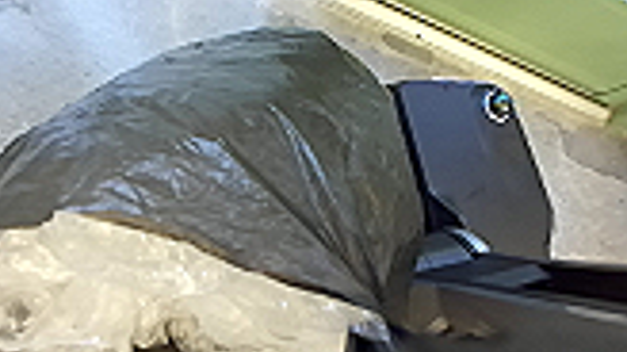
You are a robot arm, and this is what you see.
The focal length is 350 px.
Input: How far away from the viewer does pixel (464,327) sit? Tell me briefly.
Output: Roughly 24.3 centimetres from the viewpoint.
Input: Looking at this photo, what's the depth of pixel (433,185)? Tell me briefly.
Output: Estimated at 52.9 centimetres.
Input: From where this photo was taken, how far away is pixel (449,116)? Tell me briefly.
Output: Pixel (449,116) sits about 57.2 centimetres away.
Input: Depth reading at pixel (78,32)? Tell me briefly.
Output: 68.1 centimetres, roughly.
